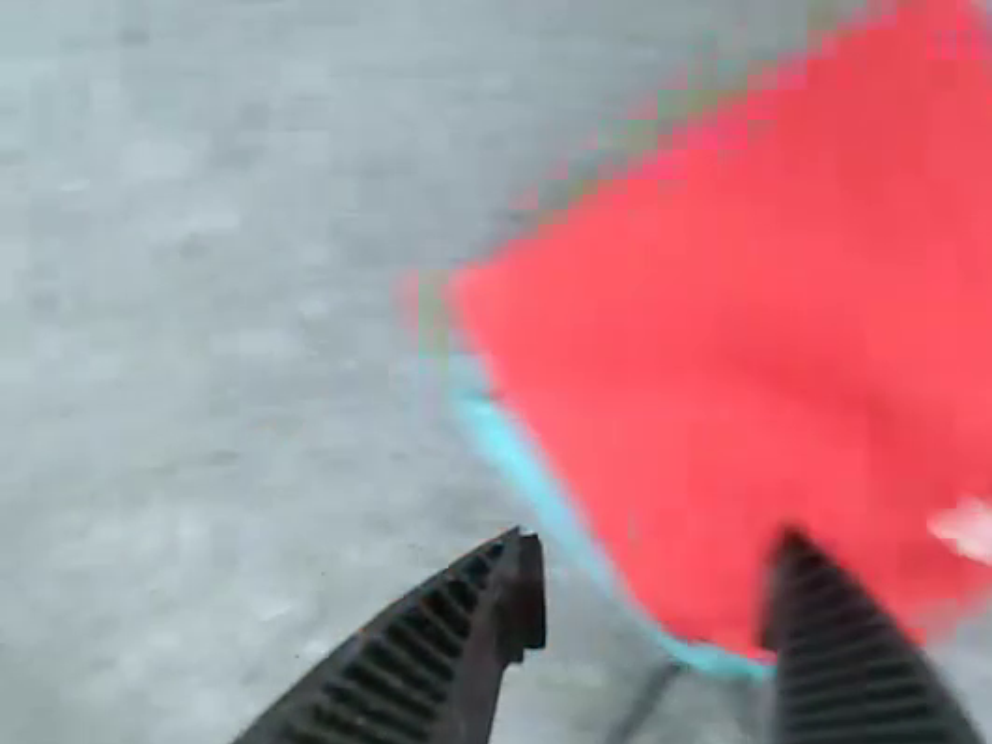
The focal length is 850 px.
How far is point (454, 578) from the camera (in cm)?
12.1
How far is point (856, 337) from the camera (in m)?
0.26
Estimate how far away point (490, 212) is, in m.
0.28
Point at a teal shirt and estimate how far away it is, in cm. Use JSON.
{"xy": [544, 488], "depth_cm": 28.0}
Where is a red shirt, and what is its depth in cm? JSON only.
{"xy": [824, 356], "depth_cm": 26.3}
